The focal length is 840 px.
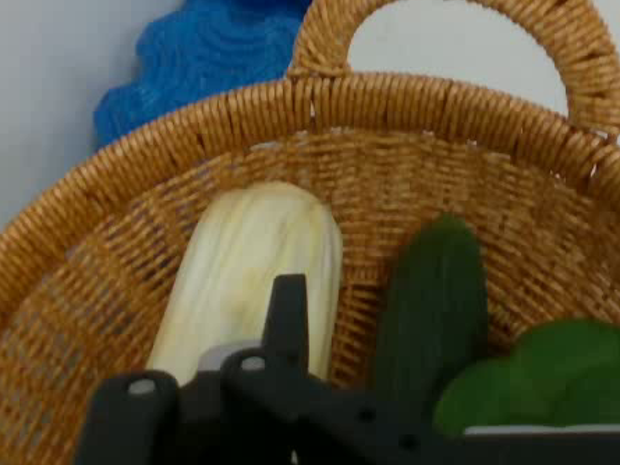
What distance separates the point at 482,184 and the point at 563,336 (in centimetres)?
8.5

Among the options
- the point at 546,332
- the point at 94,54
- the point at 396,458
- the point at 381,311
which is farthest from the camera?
the point at 94,54

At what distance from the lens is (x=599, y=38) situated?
240 mm

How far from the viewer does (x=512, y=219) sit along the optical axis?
300 millimetres

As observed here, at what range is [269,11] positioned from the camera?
0.532 metres

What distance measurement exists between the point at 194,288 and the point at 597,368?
132 mm

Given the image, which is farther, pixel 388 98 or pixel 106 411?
pixel 388 98

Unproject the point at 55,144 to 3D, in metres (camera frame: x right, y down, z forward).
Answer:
(-0.148, -0.052, 0.501)

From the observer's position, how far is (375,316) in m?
0.322

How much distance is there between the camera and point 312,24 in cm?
28.0

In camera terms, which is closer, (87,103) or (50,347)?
(50,347)

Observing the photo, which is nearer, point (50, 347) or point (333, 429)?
point (333, 429)

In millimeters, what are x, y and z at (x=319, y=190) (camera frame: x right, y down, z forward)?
(4, -16, 317)

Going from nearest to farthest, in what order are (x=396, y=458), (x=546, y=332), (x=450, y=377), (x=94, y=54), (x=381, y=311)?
(x=396, y=458), (x=546, y=332), (x=450, y=377), (x=381, y=311), (x=94, y=54)

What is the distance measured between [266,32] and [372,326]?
0.809ft

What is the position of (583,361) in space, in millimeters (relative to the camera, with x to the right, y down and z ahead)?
(71, 33, 217)

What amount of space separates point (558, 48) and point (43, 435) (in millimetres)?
220

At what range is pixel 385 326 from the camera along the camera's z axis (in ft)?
0.953

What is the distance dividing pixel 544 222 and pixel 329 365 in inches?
3.59

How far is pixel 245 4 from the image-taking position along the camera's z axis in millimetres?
538

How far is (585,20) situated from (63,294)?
19.8cm

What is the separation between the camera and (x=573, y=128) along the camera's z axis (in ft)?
0.856

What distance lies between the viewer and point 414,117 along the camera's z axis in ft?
0.955
